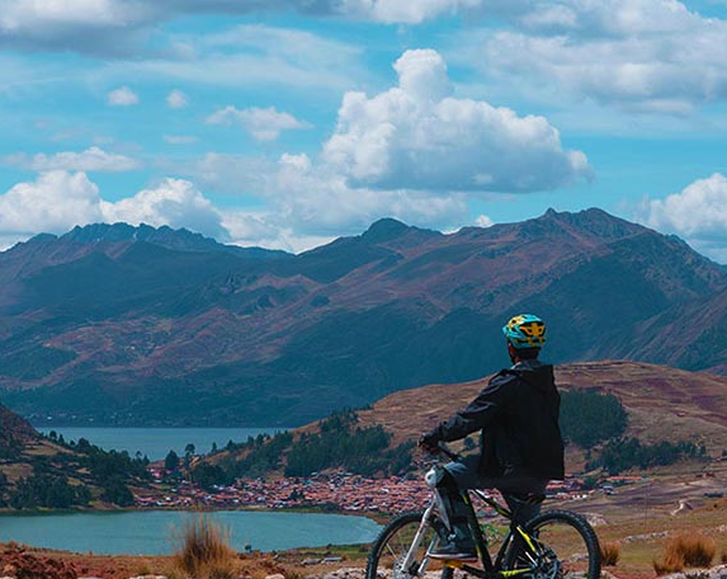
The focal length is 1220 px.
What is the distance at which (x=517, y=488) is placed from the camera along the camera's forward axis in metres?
12.1

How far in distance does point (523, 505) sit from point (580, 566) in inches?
129

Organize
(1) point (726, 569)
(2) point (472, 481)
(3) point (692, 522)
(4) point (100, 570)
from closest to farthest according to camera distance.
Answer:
(2) point (472, 481) → (1) point (726, 569) → (4) point (100, 570) → (3) point (692, 522)

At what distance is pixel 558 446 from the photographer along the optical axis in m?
12.2

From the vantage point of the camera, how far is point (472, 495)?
510 inches

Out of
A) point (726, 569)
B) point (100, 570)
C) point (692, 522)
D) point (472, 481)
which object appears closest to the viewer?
point (472, 481)

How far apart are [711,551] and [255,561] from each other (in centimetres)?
841

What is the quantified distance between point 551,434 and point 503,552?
131 cm

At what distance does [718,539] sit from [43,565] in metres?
18.7

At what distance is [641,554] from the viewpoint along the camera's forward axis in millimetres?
29929

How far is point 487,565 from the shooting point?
1241cm

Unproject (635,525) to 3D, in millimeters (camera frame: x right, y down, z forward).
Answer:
(12255, 10633, 55199)

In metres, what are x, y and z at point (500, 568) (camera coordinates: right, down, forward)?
(1.39, 2.82, 12.35)

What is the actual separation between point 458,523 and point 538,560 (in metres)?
0.97

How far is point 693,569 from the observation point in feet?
64.1

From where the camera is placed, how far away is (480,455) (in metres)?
12.4

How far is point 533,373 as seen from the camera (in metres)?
12.1

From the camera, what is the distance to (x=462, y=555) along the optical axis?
12505mm

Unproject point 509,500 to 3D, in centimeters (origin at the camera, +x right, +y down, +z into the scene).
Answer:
(147, 213, 1233)

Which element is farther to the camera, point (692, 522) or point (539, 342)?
point (692, 522)

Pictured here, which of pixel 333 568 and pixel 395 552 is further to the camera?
pixel 333 568

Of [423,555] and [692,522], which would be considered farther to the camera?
[692,522]

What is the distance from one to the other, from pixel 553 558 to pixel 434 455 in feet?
5.32
